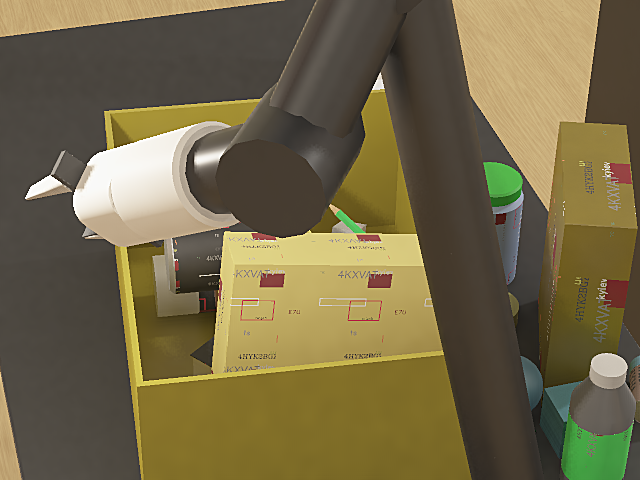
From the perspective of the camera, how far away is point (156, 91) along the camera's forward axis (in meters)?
1.939

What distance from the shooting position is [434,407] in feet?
4.423

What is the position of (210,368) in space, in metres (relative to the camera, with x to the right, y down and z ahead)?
(-0.100, 0.118, 1.500)

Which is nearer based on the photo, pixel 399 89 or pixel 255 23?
pixel 399 89

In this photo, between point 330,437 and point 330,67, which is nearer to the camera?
point 330,67

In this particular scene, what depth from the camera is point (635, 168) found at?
2.253 meters

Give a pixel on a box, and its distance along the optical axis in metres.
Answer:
(585, 250), 1.399 metres

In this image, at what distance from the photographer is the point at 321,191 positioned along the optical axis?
34.43 inches

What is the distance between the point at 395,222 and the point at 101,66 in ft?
1.541

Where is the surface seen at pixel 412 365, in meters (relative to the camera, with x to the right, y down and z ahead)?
(0.074, 0.101, 1.315)

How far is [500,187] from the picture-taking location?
1584 millimetres

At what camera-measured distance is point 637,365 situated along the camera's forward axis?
151.9 cm

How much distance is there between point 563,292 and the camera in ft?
4.688

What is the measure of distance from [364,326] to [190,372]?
23.3 centimetres

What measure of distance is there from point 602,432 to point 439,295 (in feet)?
1.345

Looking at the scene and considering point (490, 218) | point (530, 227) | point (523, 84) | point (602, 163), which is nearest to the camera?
point (490, 218)

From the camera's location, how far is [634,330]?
2343mm

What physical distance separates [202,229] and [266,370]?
342 mm
